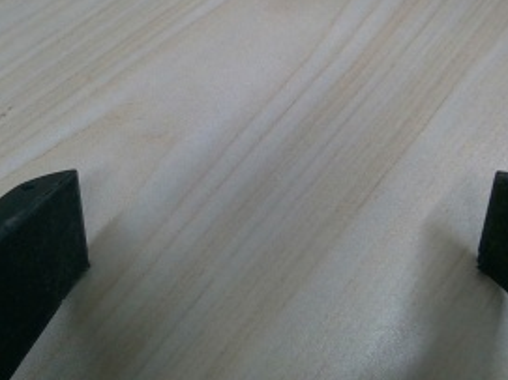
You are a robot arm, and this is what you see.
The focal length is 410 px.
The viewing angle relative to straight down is 22°.
